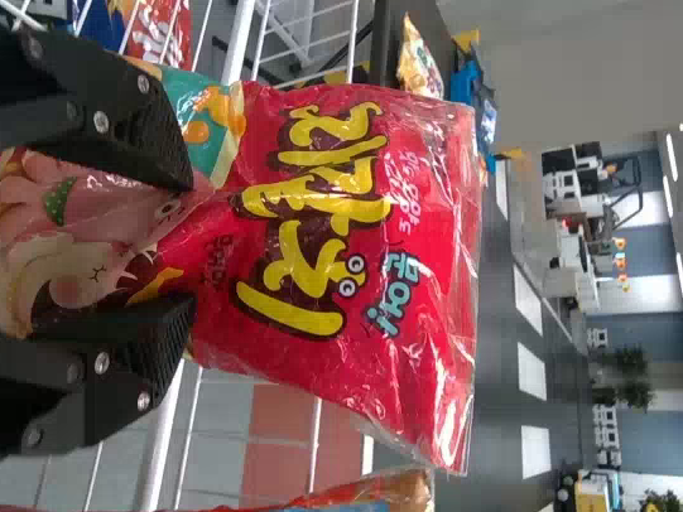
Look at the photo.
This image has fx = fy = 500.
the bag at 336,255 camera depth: 15 cm.
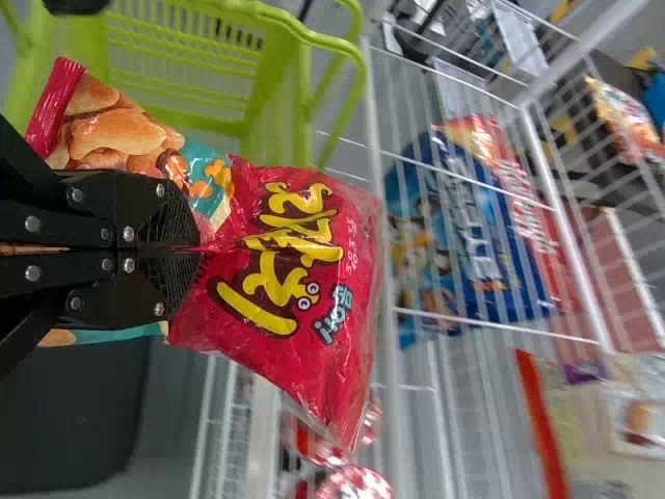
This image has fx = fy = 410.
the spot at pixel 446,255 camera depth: 48 cm.
